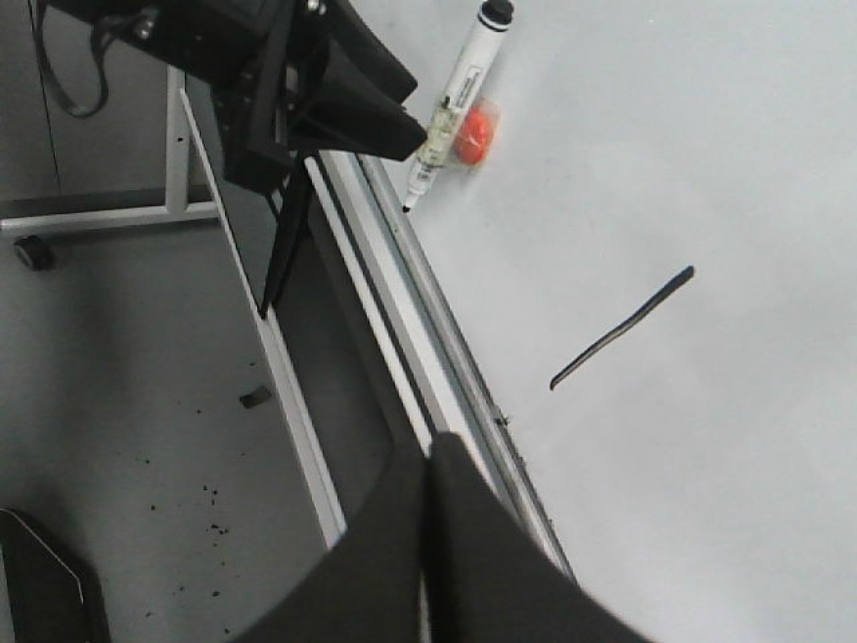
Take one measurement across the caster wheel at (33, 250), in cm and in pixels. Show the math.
Physical size ≈ 6.3 cm
Edges: (27, 238), (43, 270)
Size in the image = sqrt((43 - 27)^2 + (270 - 238)^2) = 36 px
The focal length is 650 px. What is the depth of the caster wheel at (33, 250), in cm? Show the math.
Distance from the camera = focal length * physical size / size in the image = 650 * 6.3 / 36 = 113.8 cm
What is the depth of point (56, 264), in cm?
121.6
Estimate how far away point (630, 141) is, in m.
0.252
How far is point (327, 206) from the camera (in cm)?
55.1
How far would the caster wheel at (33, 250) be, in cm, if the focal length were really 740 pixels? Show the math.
Distance from the camera = focal length * physical size / size in the image = 740 * 6.3 / 36 = 129.5 cm
